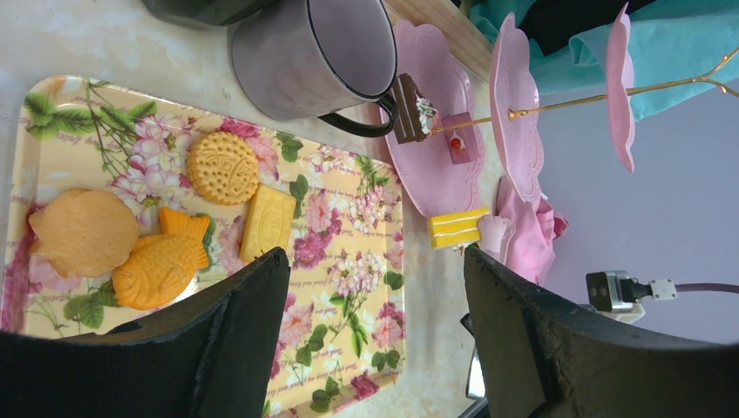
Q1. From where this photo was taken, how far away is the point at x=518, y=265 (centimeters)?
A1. Roughly 63.5 cm

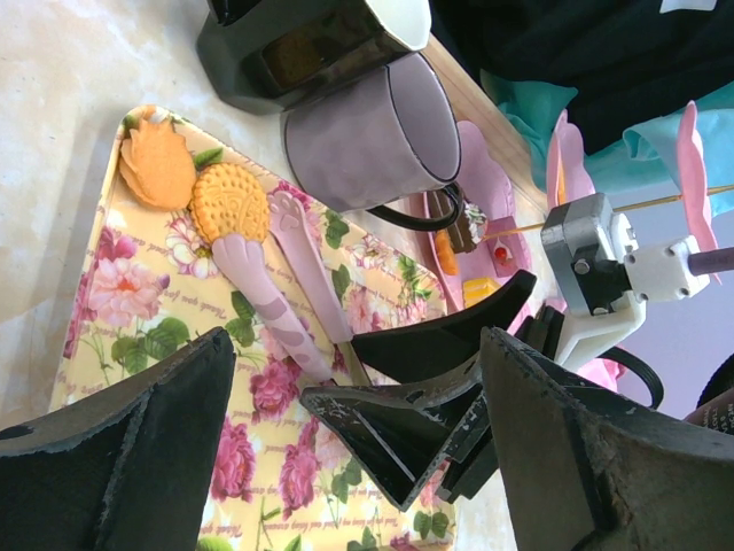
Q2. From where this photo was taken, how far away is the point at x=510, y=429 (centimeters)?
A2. Roughly 12.0 cm

